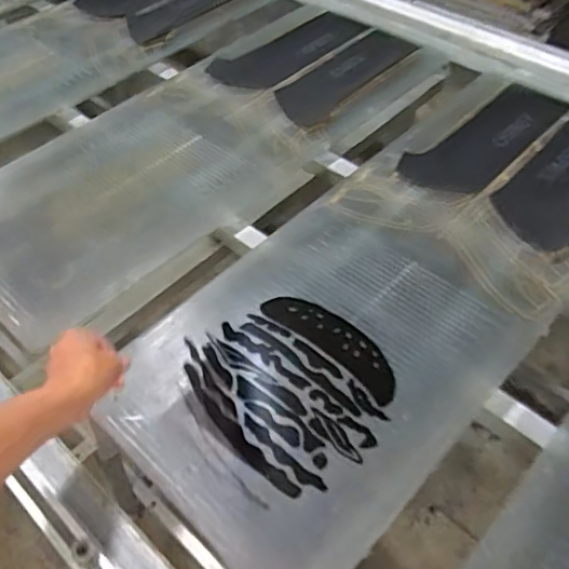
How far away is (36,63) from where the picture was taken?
131.3cm

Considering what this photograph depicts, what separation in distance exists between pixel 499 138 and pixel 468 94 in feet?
0.494

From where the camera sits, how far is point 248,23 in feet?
4.761

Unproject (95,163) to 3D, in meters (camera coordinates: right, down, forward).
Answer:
(-0.352, -0.225, 1.091)

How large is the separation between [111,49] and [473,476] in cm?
132.8

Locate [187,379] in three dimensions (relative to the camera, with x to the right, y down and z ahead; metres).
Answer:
(-0.133, 0.127, 0.815)

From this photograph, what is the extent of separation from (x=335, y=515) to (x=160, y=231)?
524 mm

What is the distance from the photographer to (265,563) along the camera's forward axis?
0.679 m

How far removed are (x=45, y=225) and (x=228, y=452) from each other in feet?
1.657

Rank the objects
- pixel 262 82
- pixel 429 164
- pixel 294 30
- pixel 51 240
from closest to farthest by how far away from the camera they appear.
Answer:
1. pixel 51 240
2. pixel 429 164
3. pixel 262 82
4. pixel 294 30

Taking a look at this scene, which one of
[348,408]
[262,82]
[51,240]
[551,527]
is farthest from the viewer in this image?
[262,82]

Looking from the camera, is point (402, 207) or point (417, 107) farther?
point (417, 107)

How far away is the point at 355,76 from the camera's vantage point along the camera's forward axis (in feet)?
4.219

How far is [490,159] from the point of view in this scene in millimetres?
1135

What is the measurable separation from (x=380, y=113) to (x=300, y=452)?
788 mm

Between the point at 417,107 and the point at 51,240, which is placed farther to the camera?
the point at 417,107

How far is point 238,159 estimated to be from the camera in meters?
1.128

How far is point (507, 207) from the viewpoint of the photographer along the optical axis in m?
1.067

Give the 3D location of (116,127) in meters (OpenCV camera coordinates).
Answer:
(-0.334, -0.311, 1.165)

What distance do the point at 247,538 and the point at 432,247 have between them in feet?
1.755

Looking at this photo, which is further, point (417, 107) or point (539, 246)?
point (417, 107)

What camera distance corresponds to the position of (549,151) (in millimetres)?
1153

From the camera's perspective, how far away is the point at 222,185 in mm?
1078
